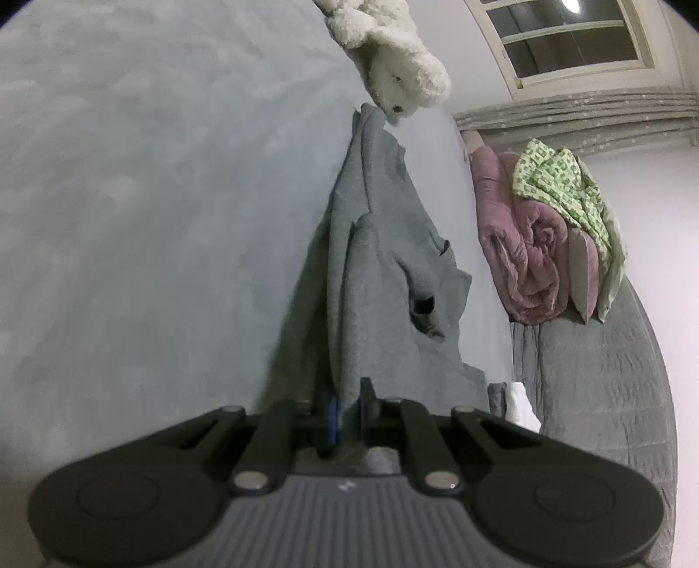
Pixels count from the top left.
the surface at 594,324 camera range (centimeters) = 103
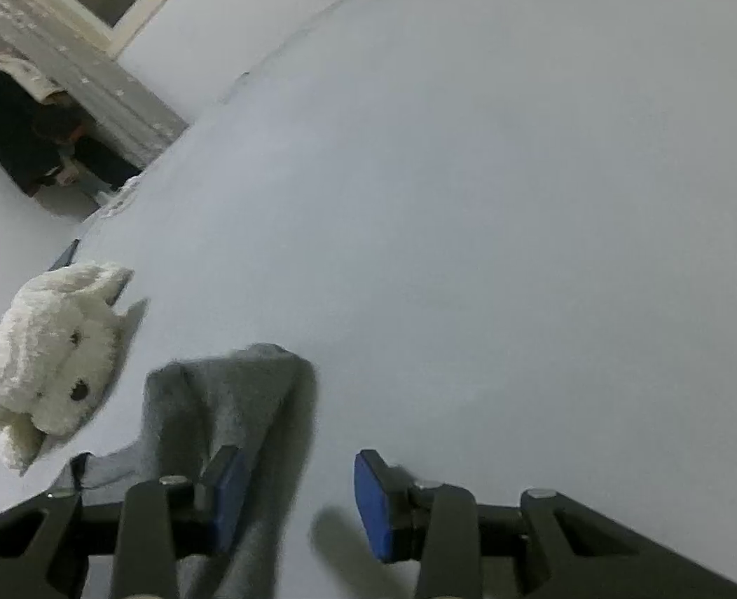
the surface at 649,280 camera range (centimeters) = 15
